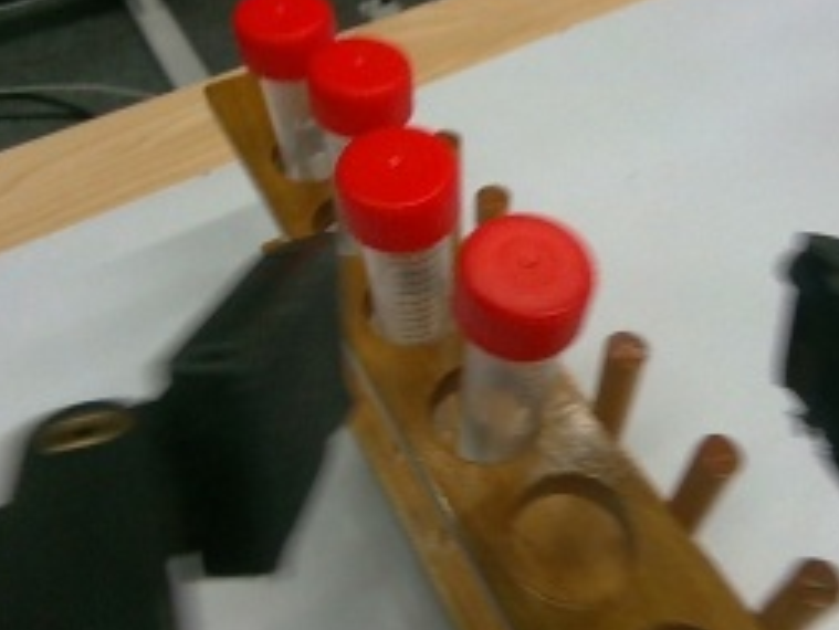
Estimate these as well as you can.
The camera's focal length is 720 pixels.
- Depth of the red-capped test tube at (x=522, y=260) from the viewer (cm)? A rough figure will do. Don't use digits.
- ten centimetres
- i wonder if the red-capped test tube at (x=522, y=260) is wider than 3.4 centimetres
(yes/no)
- no
